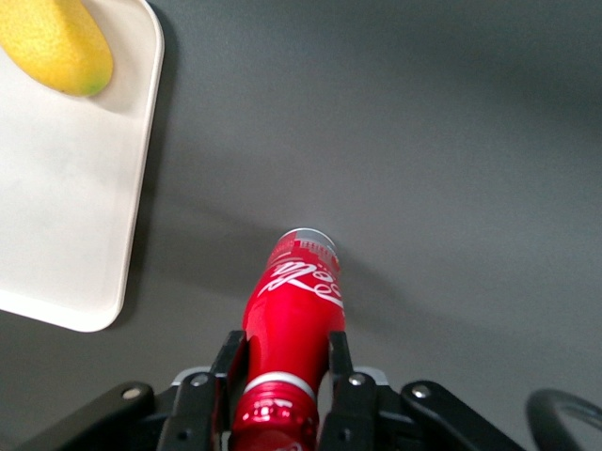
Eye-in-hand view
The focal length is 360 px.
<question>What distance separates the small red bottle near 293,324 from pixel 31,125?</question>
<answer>Approximately 26.6 centimetres</answer>
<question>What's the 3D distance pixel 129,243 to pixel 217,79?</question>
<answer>Approximately 14.4 centimetres</answer>
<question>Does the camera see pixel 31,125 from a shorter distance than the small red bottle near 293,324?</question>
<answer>No</answer>
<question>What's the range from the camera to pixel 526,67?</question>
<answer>Approximately 24.3 centimetres</answer>
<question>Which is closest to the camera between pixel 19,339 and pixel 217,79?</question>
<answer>Pixel 217,79</answer>
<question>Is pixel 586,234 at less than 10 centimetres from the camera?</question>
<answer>No</answer>
